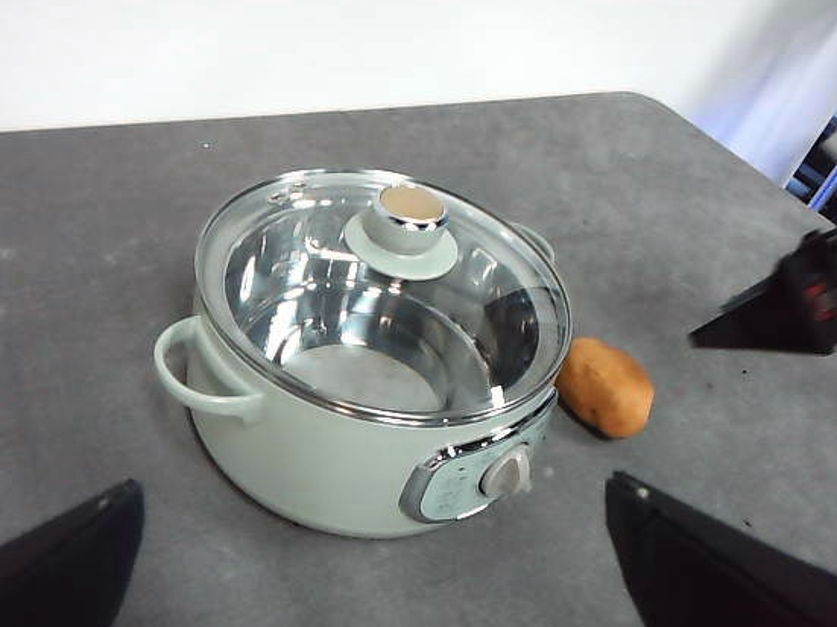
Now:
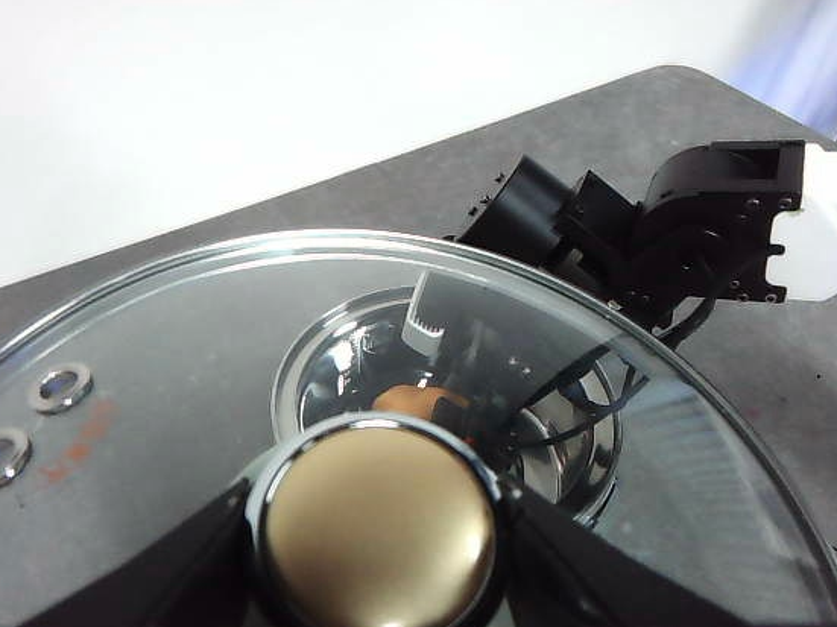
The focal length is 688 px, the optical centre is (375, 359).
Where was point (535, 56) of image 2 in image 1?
[514, 45]
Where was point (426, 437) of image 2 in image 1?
moved
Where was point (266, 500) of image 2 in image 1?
moved
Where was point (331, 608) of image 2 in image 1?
moved
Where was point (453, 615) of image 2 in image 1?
moved
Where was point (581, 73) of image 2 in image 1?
[553, 76]
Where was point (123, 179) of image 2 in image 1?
[73, 49]
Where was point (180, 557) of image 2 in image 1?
on the gripper
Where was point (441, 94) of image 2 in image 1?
[418, 56]
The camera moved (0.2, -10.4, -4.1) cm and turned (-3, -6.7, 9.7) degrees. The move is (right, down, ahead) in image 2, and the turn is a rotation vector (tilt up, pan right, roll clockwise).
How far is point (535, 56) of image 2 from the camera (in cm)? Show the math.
Same point in image 1: (514, 45)
Lens distortion: small
With the camera's turn undone = (514, 45) rotated by (3, 6.7, -9.7) degrees = (543, -36)
Disparity in y = -36 - 56 = -92 px
Pixels from centre = -36 - 359 = -395 px
Depth = (focal length · move down - pixels from centre · move ahead) / disparity = (688 · (-10.4) - (-395) · (-4.1)) / (-92) = (-7155.2 - 1619.5) / (-92) = -8774.7 / (-92) = 95.4 cm
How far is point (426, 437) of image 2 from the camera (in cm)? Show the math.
Same point in image 1: it moved, so can't triangulate
Depth ≈ 12.1 cm
